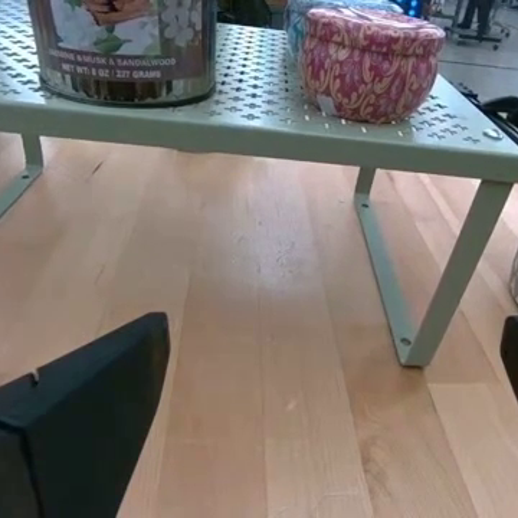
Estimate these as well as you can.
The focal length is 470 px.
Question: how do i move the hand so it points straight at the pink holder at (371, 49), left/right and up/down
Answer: 18 mm to the right, then 69 mm up.

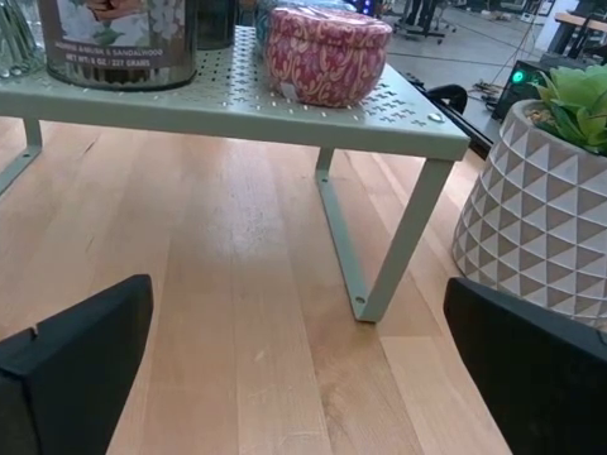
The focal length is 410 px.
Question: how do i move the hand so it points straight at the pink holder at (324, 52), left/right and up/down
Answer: 15 mm to the right, then 66 mm up.

